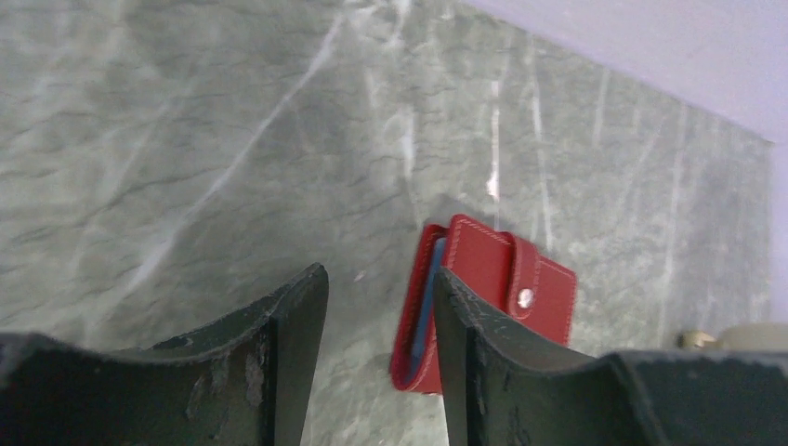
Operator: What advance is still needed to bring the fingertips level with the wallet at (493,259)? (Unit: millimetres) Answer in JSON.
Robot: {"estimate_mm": 24}
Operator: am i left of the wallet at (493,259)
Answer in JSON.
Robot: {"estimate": true}
